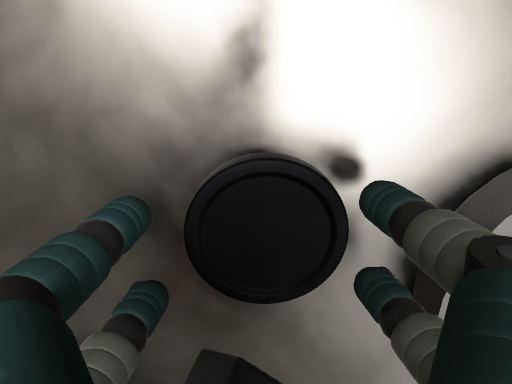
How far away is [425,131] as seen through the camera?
0.131 m

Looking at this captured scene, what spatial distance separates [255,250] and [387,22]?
0.320 ft

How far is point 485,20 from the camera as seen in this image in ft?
0.384

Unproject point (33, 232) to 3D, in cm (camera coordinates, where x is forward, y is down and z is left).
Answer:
(14.5, 1.8, 9.9)

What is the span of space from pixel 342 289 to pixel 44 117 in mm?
151

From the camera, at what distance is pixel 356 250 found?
0.152 metres

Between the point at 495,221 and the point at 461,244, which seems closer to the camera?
the point at 461,244

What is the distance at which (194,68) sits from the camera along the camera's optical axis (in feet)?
0.397

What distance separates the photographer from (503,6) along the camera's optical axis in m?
0.115

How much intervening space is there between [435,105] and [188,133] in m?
0.098

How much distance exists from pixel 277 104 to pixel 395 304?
0.084m

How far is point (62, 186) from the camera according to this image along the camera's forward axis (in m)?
0.137

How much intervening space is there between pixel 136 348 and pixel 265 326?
0.249 feet

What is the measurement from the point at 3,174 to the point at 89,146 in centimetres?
3.9

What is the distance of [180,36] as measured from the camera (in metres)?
0.117

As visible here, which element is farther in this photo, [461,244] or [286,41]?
[286,41]

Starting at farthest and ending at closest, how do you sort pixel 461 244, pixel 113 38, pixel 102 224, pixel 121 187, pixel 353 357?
pixel 353 357
pixel 121 187
pixel 113 38
pixel 102 224
pixel 461 244

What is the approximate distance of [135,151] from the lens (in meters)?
0.132

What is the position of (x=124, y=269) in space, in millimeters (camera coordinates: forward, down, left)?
(153, 37, 62)

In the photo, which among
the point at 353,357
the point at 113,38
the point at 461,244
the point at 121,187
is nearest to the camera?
the point at 461,244

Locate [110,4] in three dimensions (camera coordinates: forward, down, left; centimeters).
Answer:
(11.3, -6.5, 5.1)

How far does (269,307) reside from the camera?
0.163 m

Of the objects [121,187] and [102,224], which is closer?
[102,224]
